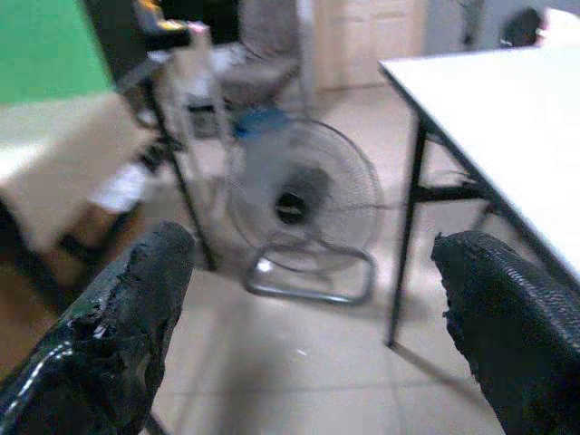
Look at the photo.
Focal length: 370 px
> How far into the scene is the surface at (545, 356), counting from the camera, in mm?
roughly 62mm
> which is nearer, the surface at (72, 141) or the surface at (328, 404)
the surface at (72, 141)
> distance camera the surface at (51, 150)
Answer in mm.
roughly 453mm
